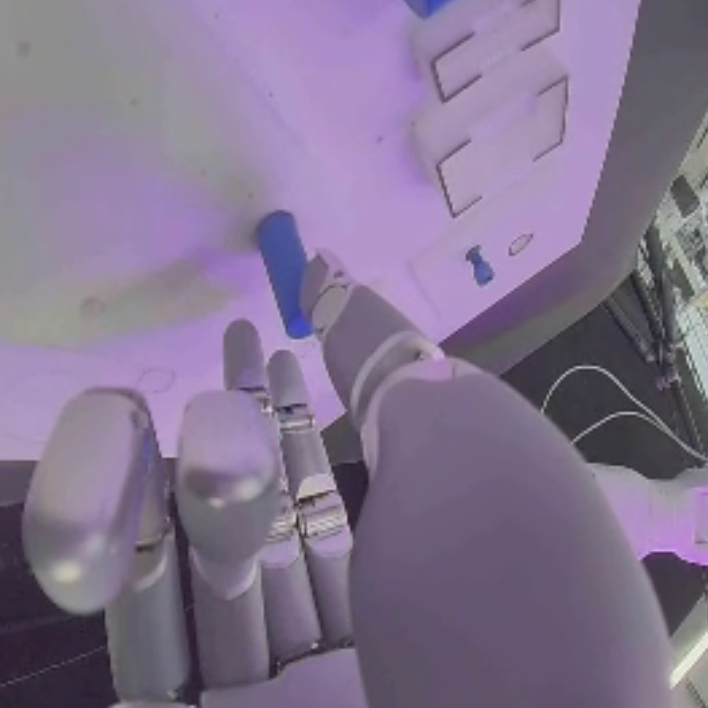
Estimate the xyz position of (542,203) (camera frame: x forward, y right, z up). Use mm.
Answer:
(238, 133, 92)

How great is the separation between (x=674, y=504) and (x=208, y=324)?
21.13 inches

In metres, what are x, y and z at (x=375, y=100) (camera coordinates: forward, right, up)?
(0.132, 0.007, 0.079)

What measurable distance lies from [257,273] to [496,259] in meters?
0.19

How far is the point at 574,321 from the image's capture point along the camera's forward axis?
2.261ft

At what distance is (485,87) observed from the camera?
12.7 centimetres

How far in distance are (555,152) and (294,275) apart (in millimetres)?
177

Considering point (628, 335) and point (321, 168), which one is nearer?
point (321, 168)

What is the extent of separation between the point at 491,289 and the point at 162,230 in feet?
0.91

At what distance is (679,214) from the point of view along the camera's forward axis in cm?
218.3

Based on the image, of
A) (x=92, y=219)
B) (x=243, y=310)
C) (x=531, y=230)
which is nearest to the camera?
(x=92, y=219)

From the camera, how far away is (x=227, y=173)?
0.13 metres

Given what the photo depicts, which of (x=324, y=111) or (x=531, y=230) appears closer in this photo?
(x=324, y=111)

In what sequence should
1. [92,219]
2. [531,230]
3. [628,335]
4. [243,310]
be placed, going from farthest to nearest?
[628,335]
[531,230]
[243,310]
[92,219]

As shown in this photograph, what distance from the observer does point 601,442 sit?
0.67 m

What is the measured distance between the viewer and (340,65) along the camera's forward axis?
0.378ft

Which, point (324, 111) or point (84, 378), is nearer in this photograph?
point (324, 111)

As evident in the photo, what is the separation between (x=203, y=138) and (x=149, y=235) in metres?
0.04

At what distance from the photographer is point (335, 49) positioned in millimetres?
109

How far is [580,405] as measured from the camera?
0.69 m

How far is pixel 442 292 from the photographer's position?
28.3 cm

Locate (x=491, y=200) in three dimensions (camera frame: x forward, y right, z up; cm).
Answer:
(20.7, 8.1, 7.7)

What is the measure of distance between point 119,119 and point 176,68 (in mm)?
21
